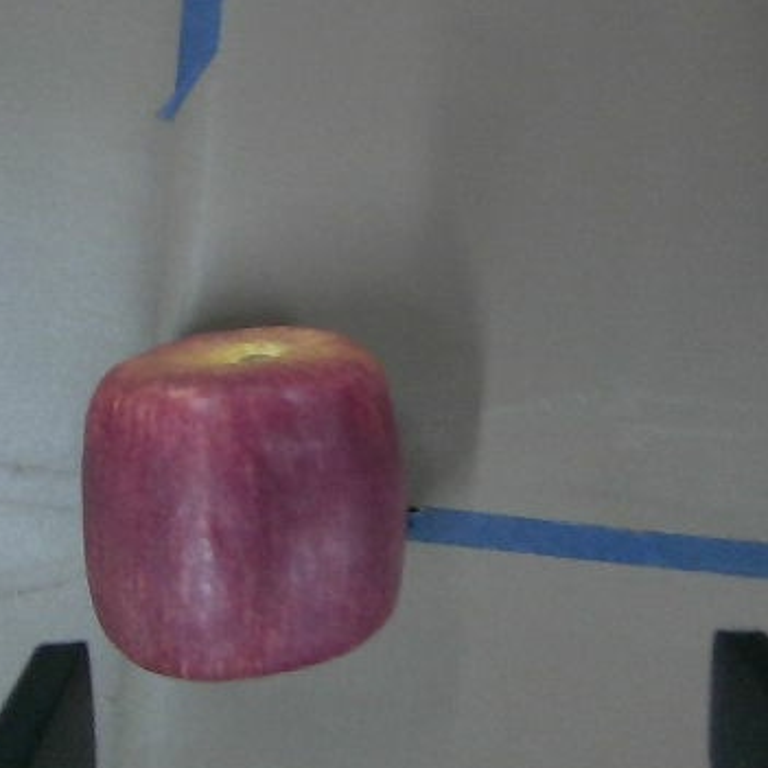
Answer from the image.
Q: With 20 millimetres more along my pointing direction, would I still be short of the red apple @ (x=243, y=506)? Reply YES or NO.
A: YES
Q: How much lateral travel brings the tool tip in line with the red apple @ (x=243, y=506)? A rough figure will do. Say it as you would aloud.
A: left: twenty-seven millimetres
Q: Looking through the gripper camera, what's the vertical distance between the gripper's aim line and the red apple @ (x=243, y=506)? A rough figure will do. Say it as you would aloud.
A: up: eleven millimetres
